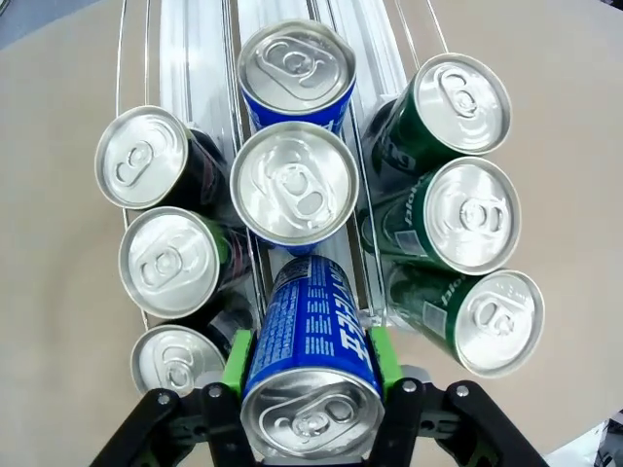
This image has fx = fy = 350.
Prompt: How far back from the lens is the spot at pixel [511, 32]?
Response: 29.3 centimeters.

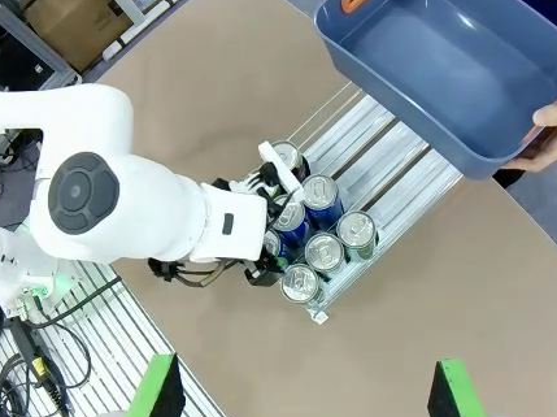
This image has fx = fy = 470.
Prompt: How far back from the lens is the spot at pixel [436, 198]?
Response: 73.4 centimeters.

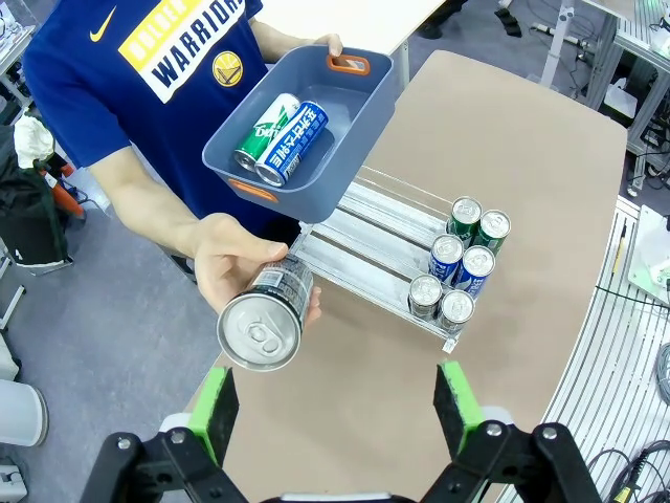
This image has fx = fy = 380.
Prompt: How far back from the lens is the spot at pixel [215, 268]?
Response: 36.1 centimeters.

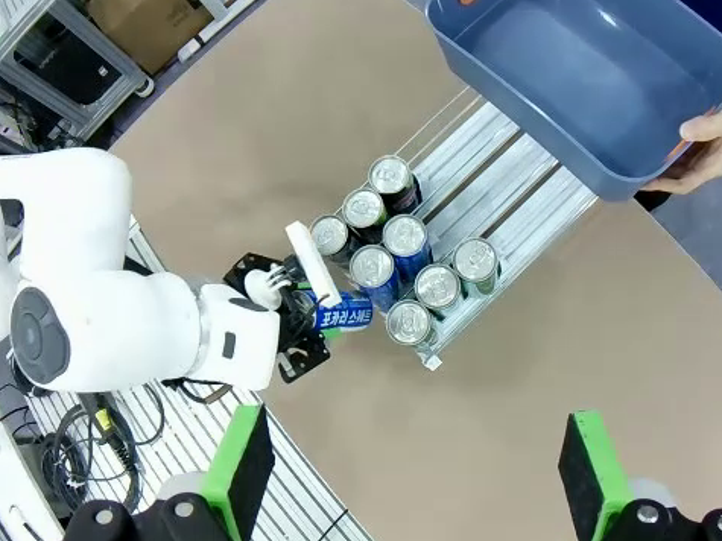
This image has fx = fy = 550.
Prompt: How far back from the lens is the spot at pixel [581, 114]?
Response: 51.7 centimeters.

